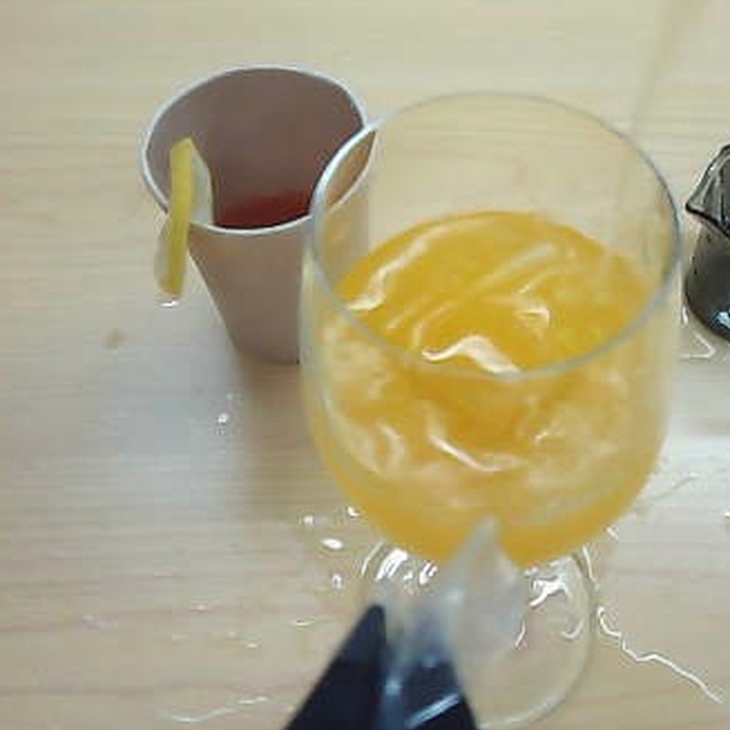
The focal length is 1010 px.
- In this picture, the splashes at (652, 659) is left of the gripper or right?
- right
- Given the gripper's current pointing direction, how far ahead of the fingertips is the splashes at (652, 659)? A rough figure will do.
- Looks like 0.15 m.
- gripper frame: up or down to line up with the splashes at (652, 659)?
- The gripper should go down.
